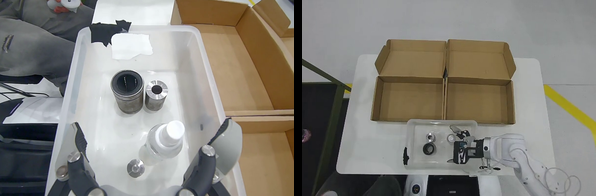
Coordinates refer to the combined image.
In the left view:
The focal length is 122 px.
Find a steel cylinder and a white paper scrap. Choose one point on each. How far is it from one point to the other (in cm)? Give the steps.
Steel cylinder: at (156, 95), depth: about 20.4 cm
White paper scrap: at (131, 46), depth: about 22.3 cm
Difference across the image: about 10.4 cm
Depth difference = 22.3 - 20.4 = 1.9 cm
Total distance = sqrt(difference across the image^2 + depth difference^2) = sqrt(10.4^2 + 1.9^2) = 10.6 cm
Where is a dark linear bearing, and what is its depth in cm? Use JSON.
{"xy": [127, 94], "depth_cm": 18.2}
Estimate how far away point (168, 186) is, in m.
0.202
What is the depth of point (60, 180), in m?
0.078
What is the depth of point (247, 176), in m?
0.206
